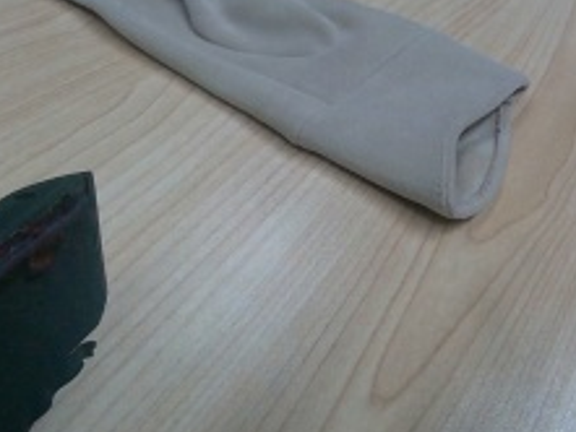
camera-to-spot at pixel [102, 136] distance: 19.1 cm
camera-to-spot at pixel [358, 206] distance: 17.3 cm
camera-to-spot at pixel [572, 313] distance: 15.0 cm
